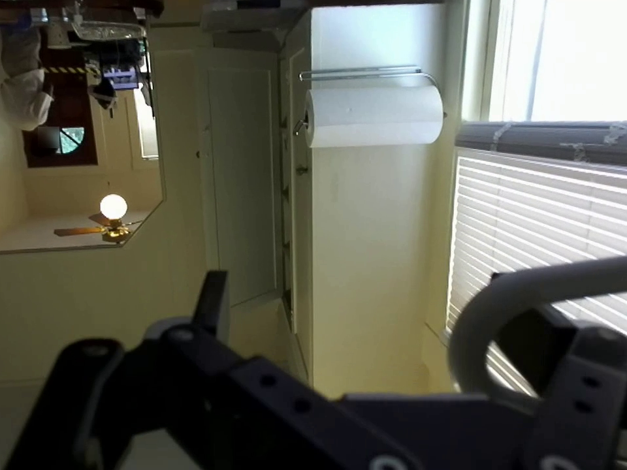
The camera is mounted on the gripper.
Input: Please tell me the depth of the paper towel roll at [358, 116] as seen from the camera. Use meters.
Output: approximately 1.062m
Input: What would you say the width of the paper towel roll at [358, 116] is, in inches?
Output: approximately 5.0in
